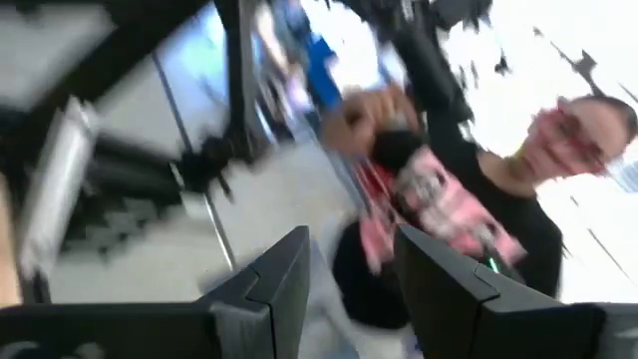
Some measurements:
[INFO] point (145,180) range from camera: 16.9 in.
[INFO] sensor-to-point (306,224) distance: 127.8 in.
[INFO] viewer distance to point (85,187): 15.0 in.
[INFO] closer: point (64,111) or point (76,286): Point (64,111).
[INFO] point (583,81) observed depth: 94.1 in.
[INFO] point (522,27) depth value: 97.4 in.
